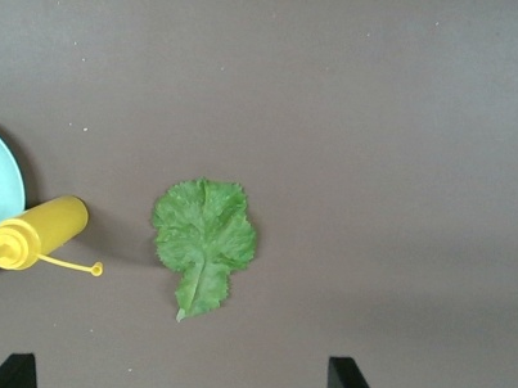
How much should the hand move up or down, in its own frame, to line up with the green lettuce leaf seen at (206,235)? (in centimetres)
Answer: 4.1 centimetres down
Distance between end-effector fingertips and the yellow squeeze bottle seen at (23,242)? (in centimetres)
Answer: ~31.4 centimetres
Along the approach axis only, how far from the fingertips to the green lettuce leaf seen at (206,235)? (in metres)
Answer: ~0.397 metres
